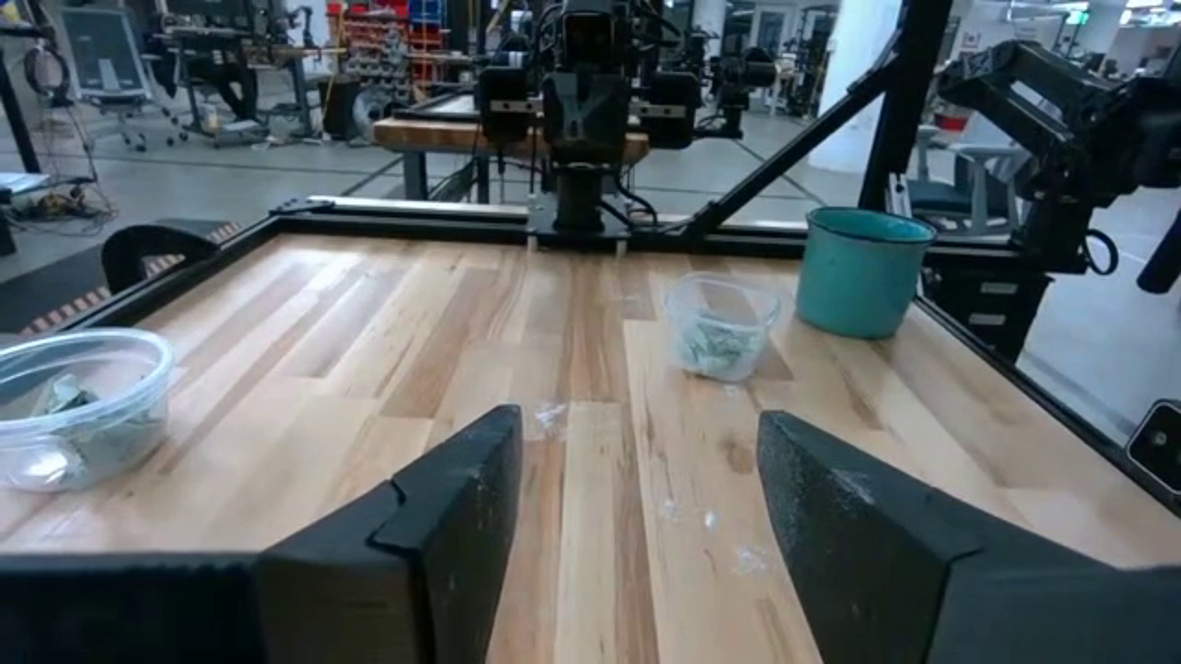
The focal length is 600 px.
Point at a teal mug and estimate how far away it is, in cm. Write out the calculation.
Position in the image: (868, 246)
Edges: (804, 265), (915, 281)
Span in the image = √((915 - 804)² + (281 - 265)²) = 112 px
Real span ≈ 9.5 cm
Depth = focal length · real span / span in the image = 600 · 9.5 / 112 = 50.9 cm
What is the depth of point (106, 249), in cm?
55.6
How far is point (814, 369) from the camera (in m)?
0.488
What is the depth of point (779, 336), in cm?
54.2
